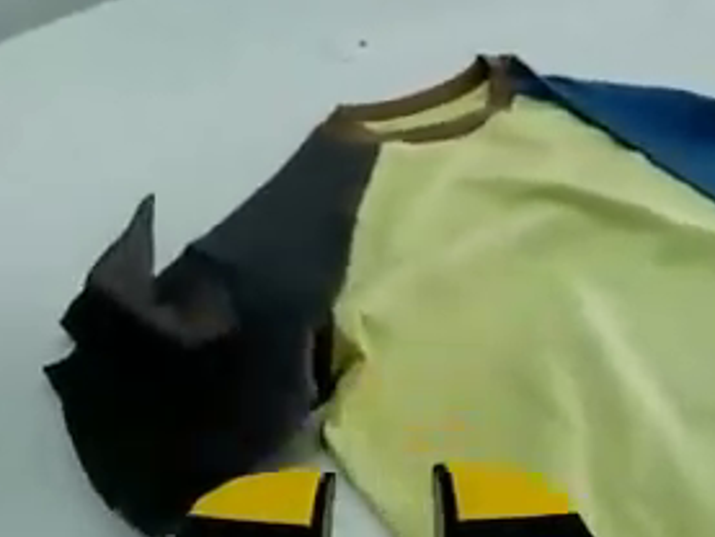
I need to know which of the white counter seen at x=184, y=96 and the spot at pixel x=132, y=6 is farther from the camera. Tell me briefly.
I think the spot at pixel x=132, y=6.
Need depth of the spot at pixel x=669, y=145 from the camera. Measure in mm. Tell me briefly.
305 mm, roughly.
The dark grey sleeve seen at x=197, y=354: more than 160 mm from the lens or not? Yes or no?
Yes.
